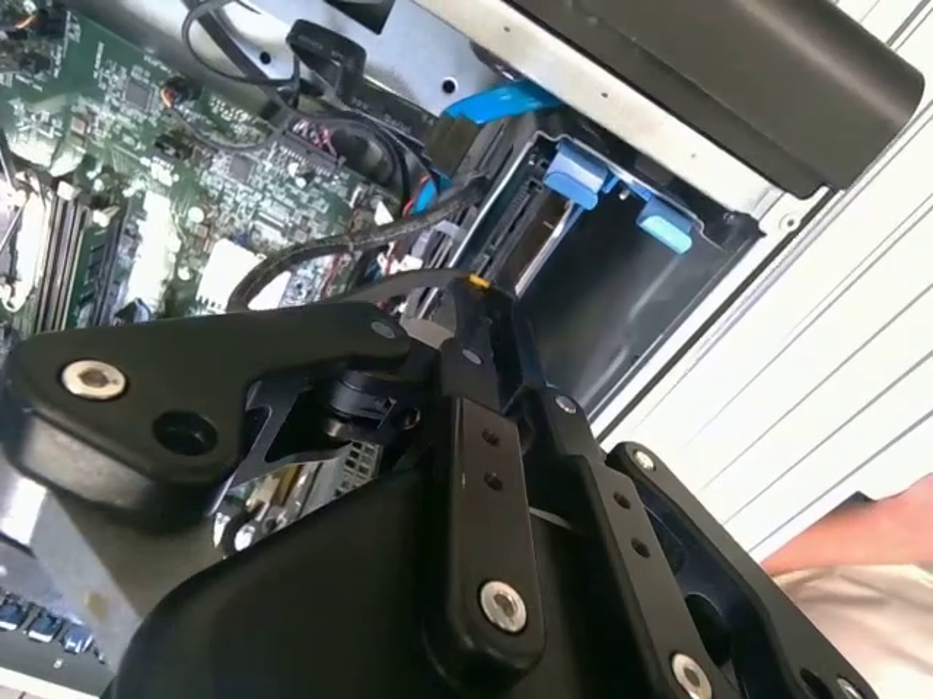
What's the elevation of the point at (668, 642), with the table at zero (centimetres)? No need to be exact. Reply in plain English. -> It's 27 cm up.
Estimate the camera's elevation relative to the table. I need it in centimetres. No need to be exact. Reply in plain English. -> It's 31 cm up.
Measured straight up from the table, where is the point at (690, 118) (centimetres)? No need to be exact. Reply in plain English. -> It's 16 cm up.
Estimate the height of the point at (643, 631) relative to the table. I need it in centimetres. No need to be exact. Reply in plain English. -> Its height is 27 cm.
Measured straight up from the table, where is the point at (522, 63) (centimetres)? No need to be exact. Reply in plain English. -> Its height is 16 cm.
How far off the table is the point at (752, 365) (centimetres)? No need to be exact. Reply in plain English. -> Its height is 0 cm.
